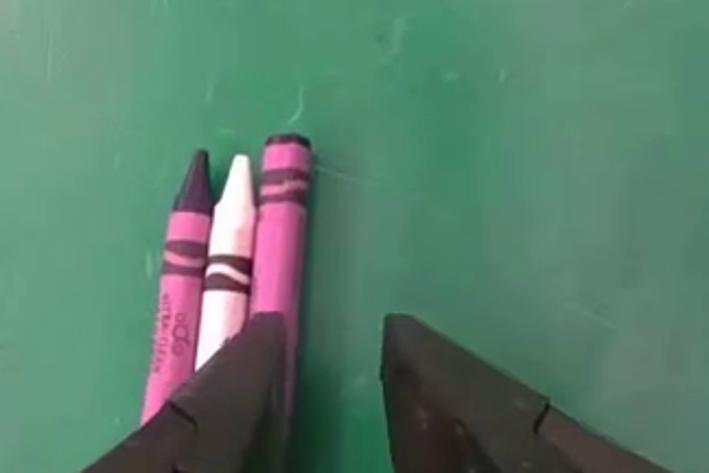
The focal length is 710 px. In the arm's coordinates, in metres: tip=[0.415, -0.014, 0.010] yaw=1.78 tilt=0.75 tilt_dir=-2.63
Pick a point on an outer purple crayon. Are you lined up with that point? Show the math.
Outer purple crayon: pixel (281, 268)
Going straight down, the gripper lands at: (350, 358)
Offset right in the image: about -0.010 m
Offset up in the image: about 0.014 m
Image right, in the arm's axes = (cos(yaw), sin(yaw)) = (cos(1.78), sin(1.78)) = (-0.208, 0.978)
Image up, in the arm's axes = (-sin(yaw), cos(yaw)) = (-0.978, -0.208)
Move = offset right * image right + offset up * image up = -0.010 * (-0.208, 0.978) + 0.014 * (-0.978, -0.208) = (-0.012, -0.013) m
Goal = tip + move = (0.415, -0.014) + (-0.012, -0.013) = (0.403, -0.027) m
Distance to move = sqrt((-0.012)^2 + (-0.013)^2) = 0.018 m
Lined up (within 0.02 m)? 0.018 < 0.02, so yes
